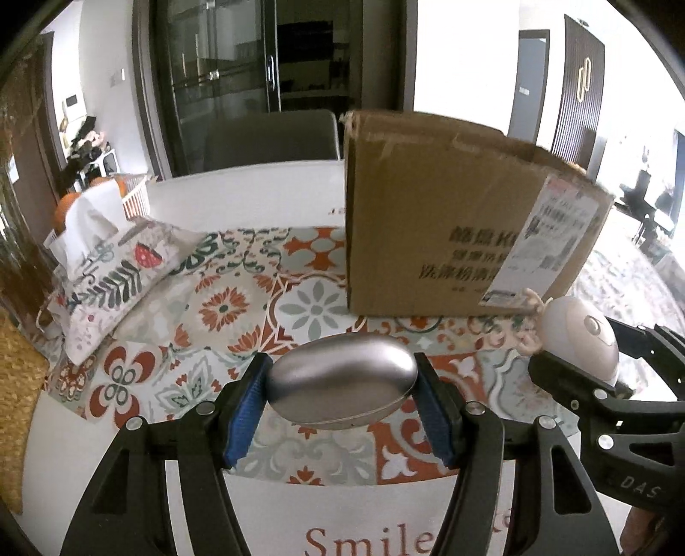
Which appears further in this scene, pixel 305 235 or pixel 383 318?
pixel 305 235

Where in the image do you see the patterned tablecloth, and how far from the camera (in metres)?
[223, 308], 0.243 metres

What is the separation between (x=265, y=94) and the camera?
3.650ft

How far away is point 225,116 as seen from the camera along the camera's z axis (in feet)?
3.92

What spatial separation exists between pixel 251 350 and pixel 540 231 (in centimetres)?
24.8

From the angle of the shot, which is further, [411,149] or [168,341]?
[168,341]

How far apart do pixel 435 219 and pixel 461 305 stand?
95mm

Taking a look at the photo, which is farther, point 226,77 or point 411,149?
point 226,77

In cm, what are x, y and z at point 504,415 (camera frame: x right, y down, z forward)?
(13.1, 9.8, 16.1)

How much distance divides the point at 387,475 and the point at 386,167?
18.8cm

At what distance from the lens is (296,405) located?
0.09 m

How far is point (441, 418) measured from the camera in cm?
6.8

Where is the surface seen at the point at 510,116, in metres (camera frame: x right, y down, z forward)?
(0.994, -1.016, 1.030)

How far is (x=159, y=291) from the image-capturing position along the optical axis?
26.1cm

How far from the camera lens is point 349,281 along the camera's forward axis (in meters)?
0.20

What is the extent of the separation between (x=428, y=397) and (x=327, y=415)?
0.04 m

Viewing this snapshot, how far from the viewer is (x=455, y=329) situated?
0.22 m

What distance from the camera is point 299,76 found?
2239mm
